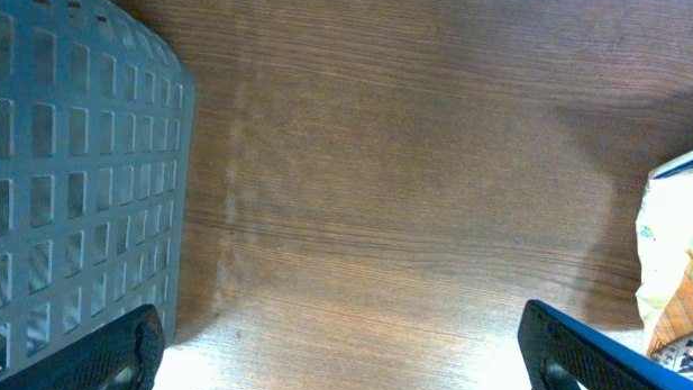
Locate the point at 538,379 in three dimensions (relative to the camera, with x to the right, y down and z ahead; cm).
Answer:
(4.6, 4.4, 8.7)

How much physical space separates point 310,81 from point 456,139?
151mm

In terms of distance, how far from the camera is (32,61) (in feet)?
0.567

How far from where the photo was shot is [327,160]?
361 millimetres

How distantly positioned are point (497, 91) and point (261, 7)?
239mm

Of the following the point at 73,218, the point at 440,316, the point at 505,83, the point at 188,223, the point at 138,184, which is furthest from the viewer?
the point at 188,223

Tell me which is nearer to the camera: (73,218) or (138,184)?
(73,218)

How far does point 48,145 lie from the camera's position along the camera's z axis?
0.620 feet

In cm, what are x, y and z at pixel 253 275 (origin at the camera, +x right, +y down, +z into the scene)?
(-9.9, 8.6, 38.5)

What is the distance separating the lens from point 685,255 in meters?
0.287

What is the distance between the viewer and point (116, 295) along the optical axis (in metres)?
0.264

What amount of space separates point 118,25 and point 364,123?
0.682 feet

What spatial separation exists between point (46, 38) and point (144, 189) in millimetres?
129

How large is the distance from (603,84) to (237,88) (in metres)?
0.340

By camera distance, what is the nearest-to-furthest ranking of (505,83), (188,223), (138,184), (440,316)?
(138,184) → (505,83) → (440,316) → (188,223)

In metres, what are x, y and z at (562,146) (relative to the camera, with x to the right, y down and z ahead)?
(0.197, -0.044, 0.332)

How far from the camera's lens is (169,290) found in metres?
0.372

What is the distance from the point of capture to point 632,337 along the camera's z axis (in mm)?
342

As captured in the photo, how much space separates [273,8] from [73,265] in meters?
0.277

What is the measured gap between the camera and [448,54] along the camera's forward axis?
0.335 metres

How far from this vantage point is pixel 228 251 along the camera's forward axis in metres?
0.385

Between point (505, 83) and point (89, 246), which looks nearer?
point (89, 246)

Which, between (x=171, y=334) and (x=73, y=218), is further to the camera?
(x=171, y=334)
